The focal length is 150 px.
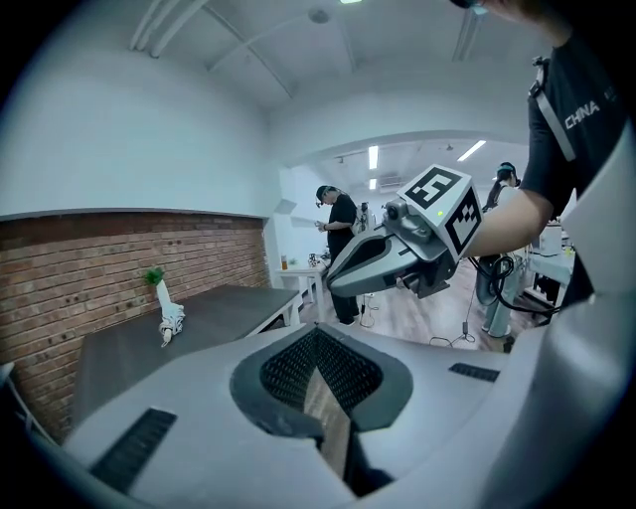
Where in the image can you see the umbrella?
[171, 324]

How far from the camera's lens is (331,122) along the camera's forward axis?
147.4 cm

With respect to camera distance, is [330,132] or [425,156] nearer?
[330,132]

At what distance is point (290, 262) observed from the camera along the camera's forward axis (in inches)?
77.20

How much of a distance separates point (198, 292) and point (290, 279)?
1.143 meters

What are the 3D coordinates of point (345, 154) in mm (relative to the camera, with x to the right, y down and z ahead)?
(675, -2326, 3199)

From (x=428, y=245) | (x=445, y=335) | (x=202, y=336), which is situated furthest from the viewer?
(x=445, y=335)

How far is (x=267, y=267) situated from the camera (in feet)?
6.287

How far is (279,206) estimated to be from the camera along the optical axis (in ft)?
6.032

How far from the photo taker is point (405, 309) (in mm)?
1822

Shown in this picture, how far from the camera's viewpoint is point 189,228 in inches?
39.03

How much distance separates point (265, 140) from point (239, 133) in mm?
518

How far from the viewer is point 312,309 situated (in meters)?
2.214

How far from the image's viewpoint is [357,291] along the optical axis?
0.609ft

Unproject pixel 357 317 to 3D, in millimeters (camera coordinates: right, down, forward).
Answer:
(521, 858, 1824)

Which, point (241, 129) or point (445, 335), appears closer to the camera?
point (445, 335)

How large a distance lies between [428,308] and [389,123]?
2359 millimetres

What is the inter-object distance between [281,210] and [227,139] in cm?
105.1
